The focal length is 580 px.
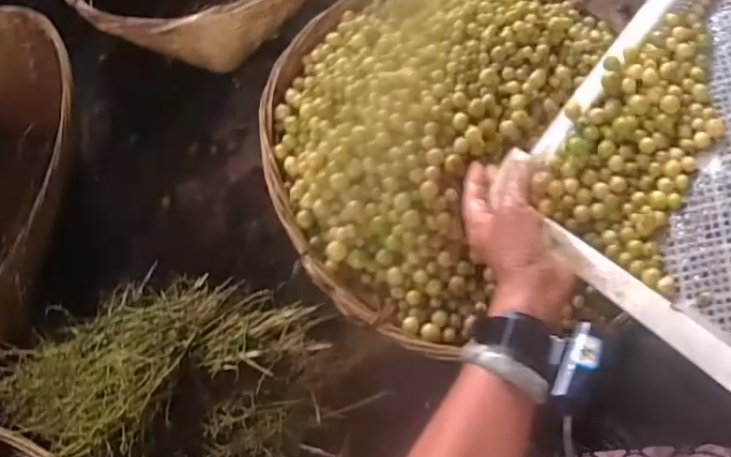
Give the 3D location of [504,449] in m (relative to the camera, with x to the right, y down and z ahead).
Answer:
(0.088, 0.146, 0.351)

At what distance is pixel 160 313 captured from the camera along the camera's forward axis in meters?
0.618

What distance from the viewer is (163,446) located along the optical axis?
59.0cm

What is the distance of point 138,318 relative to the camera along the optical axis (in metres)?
0.598

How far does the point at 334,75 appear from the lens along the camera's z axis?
0.656m

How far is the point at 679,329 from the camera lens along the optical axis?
368 mm

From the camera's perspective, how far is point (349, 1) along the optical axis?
742mm

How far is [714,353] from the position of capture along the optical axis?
13.44 inches

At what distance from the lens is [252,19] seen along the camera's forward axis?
29.29 inches

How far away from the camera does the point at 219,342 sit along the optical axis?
0.625 m

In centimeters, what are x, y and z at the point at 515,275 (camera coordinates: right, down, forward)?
(11.1, 3.5, 41.7)

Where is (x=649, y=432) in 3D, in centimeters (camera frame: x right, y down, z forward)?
(36.6, 26.9, 65.5)

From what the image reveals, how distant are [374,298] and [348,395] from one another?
17.9cm
